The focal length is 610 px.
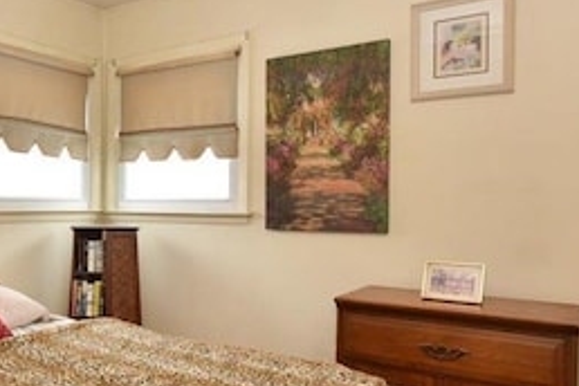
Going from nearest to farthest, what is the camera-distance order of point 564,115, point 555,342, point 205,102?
point 555,342
point 564,115
point 205,102

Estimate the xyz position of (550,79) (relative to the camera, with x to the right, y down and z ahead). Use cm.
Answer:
(104, -45, 296)

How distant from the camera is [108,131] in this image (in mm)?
3946

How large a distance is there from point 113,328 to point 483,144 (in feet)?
6.08

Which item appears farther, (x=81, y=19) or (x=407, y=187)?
(x=81, y=19)

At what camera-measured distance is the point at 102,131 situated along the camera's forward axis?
13.0 ft

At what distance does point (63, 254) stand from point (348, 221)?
1765 millimetres

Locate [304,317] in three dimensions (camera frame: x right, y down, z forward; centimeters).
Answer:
(5, 67, 333)

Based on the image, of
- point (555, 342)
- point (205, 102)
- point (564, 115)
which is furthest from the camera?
point (205, 102)

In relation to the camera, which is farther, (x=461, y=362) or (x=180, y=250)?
(x=180, y=250)

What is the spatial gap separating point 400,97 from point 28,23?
6.94ft

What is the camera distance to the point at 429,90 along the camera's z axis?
314 cm

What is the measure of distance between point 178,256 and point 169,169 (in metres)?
0.56

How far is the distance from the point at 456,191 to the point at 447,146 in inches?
8.3

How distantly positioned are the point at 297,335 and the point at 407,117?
1.23 m

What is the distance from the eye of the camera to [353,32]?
3.31 metres

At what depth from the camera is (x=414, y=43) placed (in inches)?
125

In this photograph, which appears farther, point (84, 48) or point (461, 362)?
point (84, 48)

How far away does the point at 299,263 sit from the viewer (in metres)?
3.36

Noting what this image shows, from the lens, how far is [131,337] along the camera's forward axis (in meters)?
2.48

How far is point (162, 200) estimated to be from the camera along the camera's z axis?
3777 millimetres

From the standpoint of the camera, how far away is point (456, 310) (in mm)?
2592

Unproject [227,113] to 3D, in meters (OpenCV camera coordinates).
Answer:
(-0.38, -0.45, 3.60)
